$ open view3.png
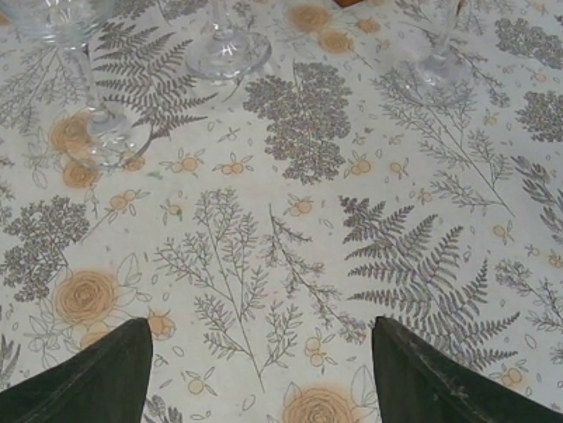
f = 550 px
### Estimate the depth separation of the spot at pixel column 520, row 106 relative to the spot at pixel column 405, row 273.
9.2 cm

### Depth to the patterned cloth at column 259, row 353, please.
33.9 cm

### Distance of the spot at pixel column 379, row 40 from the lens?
51.1 cm

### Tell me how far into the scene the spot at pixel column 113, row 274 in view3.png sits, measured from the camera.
36.9 cm

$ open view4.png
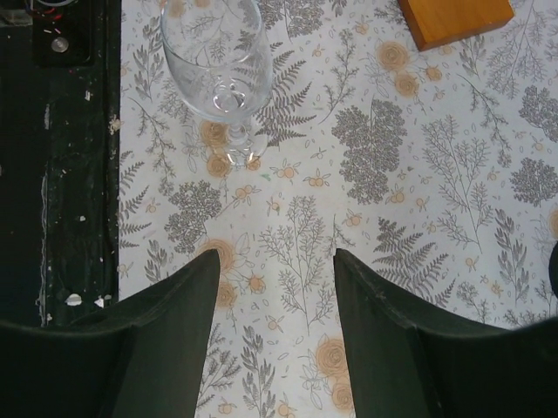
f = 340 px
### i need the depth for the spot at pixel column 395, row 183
40.2 cm

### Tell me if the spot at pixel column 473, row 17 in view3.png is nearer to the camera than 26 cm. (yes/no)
no

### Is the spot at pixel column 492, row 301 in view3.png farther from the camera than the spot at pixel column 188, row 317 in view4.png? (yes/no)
yes

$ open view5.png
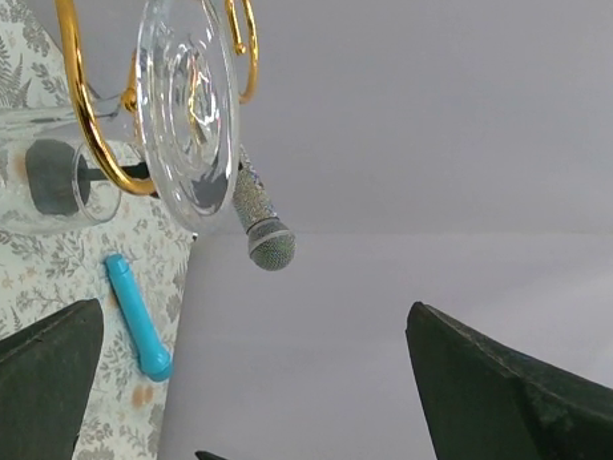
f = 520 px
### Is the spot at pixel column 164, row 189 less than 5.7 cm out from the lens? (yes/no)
no

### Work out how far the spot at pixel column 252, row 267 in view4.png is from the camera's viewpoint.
38.4 cm

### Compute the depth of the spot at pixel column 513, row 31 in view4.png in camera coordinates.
43.5 cm

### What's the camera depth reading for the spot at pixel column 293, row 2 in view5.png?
60.8 cm

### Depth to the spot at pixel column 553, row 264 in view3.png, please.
38.1 cm

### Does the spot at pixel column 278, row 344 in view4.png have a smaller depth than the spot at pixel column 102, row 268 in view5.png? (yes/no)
yes

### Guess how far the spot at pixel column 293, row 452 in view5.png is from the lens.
88.4 cm

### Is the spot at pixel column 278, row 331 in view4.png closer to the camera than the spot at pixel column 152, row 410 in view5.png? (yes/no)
yes

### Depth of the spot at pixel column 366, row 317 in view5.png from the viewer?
99.3 cm

